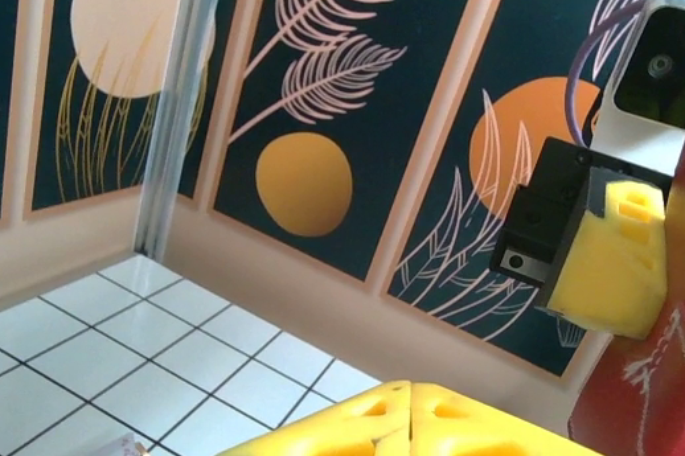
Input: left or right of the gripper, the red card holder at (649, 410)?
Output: right
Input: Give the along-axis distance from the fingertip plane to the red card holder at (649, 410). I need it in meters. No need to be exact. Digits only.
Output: 0.02
